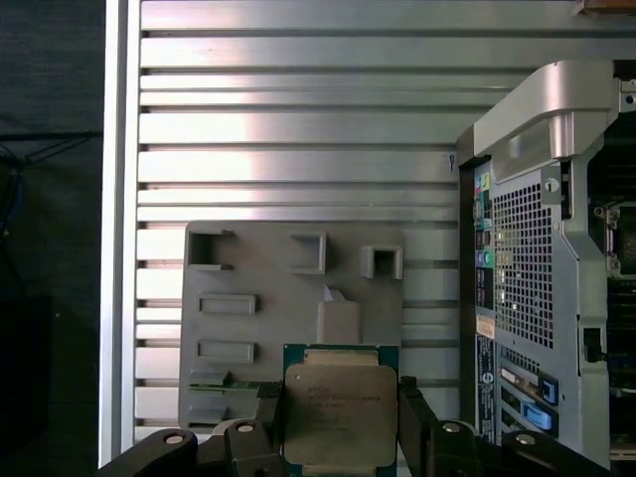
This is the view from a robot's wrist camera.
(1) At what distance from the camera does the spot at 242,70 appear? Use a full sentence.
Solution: Measured from the camera, the spot at 242,70 is 0.407 meters away.
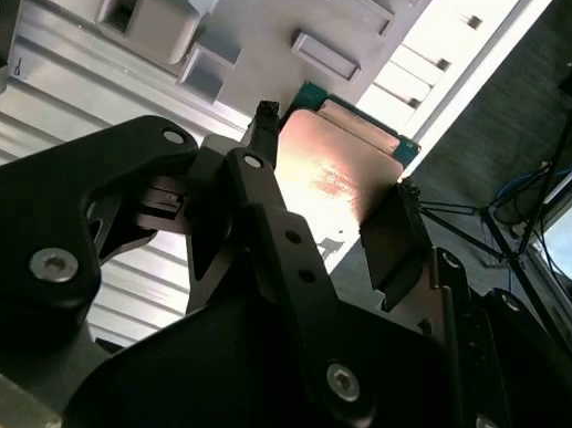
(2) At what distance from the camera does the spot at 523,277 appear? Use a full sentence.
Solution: Measured from the camera, the spot at 523,277 is 1.070 meters away.
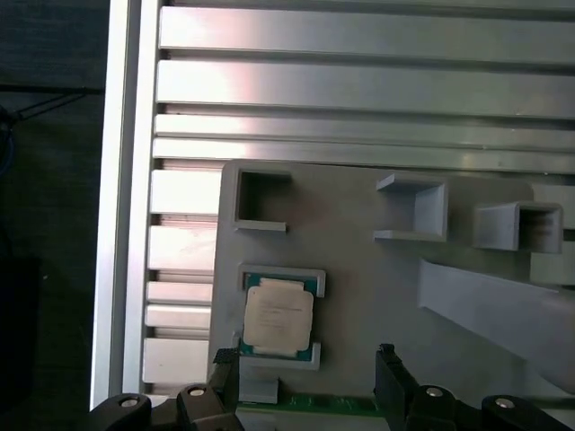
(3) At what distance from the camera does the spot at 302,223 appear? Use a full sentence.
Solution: Measured from the camera, the spot at 302,223 is 0.246 meters away.
